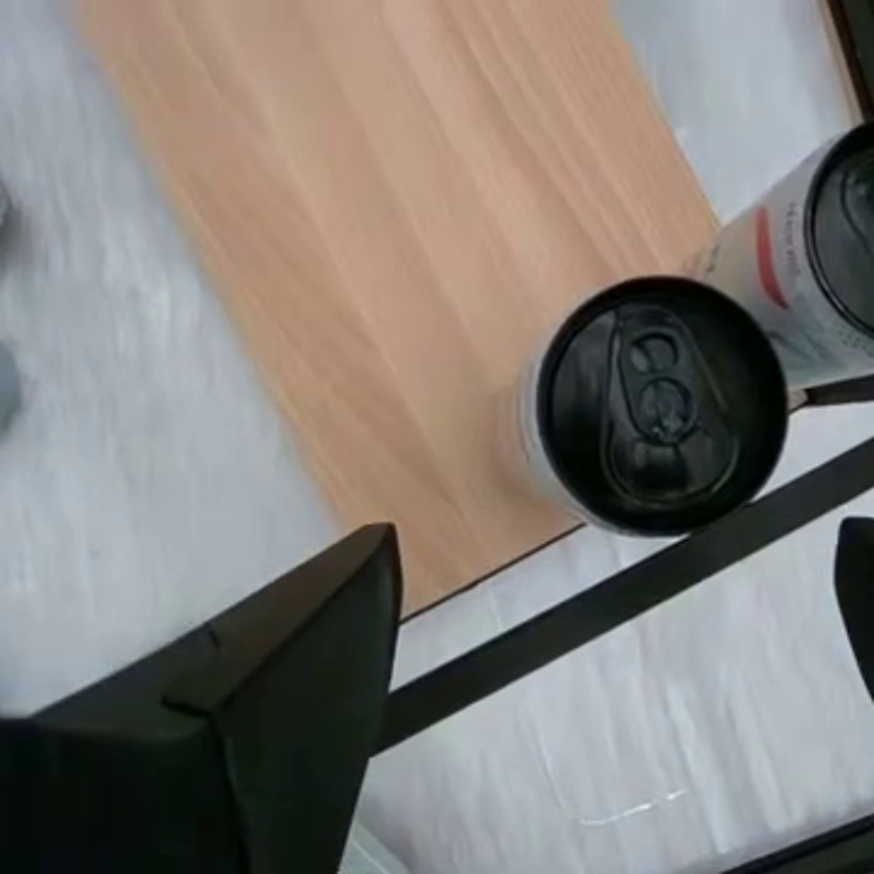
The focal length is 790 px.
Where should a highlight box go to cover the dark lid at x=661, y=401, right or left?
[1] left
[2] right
2
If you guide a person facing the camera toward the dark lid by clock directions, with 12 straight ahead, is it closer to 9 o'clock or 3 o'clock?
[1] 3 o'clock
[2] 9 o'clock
2
